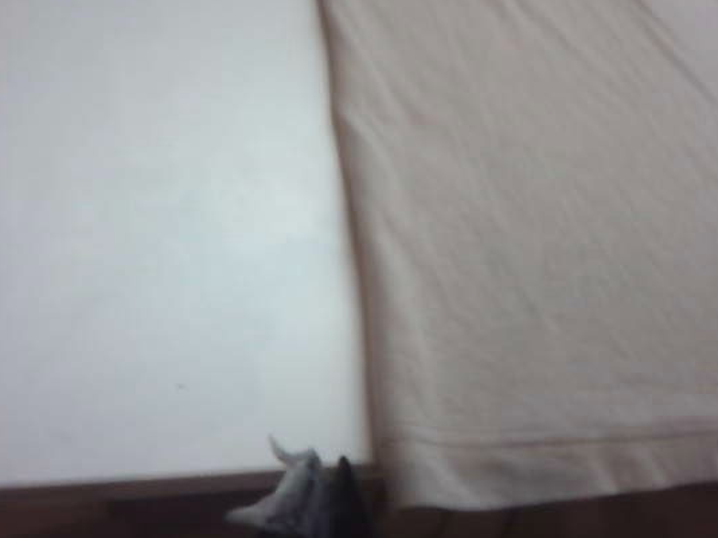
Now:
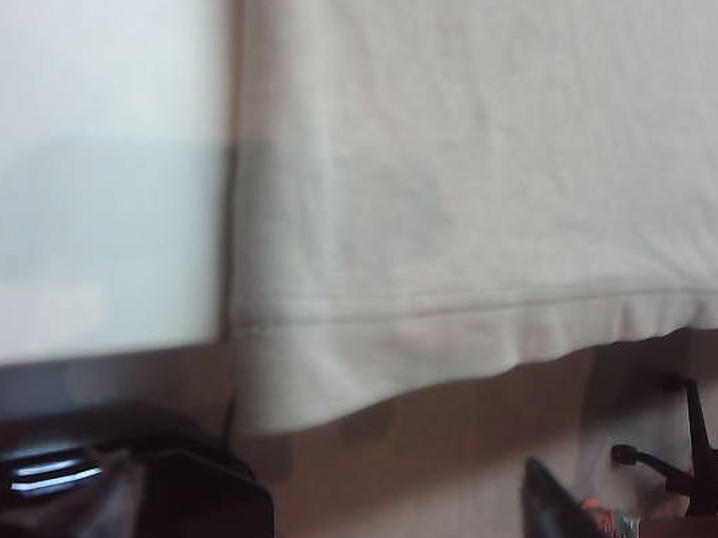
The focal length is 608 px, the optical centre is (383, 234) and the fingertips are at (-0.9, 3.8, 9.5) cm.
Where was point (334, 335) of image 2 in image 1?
[444, 453]
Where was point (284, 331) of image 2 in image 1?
[406, 444]
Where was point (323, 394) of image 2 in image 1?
[441, 489]
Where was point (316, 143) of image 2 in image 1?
[413, 336]
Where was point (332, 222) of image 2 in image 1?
[432, 384]
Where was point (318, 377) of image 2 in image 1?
[435, 477]
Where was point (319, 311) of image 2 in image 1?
[430, 436]
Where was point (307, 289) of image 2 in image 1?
[419, 421]
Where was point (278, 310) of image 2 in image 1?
[401, 431]
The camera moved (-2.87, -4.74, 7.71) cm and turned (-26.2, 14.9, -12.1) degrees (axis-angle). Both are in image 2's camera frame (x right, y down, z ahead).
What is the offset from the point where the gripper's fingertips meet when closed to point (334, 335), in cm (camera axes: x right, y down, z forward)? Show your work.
Match in image 1: (444, 453)
Lens distortion: small
Without the rotation = (444, 453) rotated by (26.2, -14.9, 12.1) degrees = (268, 158)
Disparity in y = 158 - 335 = -177 px
Pixels from centre = 158 - 234 = -76 px
Depth = (focal length * move down - pixels from centre * move ahead) / disparity = (608 * (-4.74) - (-76) * 7.71) / (-177) = (-2881.92 - (-585.96)) / (-177) = -2295.96 / (-177) = 13.0 cm
Right of the camera = (x - centre x) * depth / focal length = (334 - 383) * 13.0 / 608 = -1.0 cm
Down from the camera = (y - centre y) * depth / focal length = (335 - 234) * 13.0 / 608 = 2.2 cm
From the fingertips = (right, down, depth) - fingertips = (-1.0, 2.2, 13.0) - (-0.9, 3.8, 9.5) = (-0.1, -1.6, 3.5) cm
If I closed now, would that point be between the fingertips? no
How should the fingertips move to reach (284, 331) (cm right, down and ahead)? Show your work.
Match in image 1: (406, 444)
Lens distortion: small
Without the rotation = (406, 444) rotated by (26.2, -14.9, 12.1) degrees = (232, 143)
Disparity in y = 143 - 331 = -188 px
Pixels from centre = 143 - 234 = -91 px
Depth = (focal length * move down - pixels from centre * move ahead) / disparity = (608 * (-4.74) - (-91) * 7.71) / (-188) = (-2881.92 - (-701.61)) / (-188) = -2180.31 / (-188) = 11.6 cm
Right of the camera = (x - centre x) * depth / focal length = (284 - 383) * 11.6 / 608 = -1.9 cm
Down from the camera = (y - centre y) * depth / focal length = (331 - 234) * 11.6 / 608 = 1.9 cm
From the fingertips = (right, down, depth) - fingertips = (-1.9, 1.9, 11.6) - (-0.9, 3.8, 9.5) = (-1.0, -1.9, 2.1) cm
If I closed now, would that point be between the fingertips? no
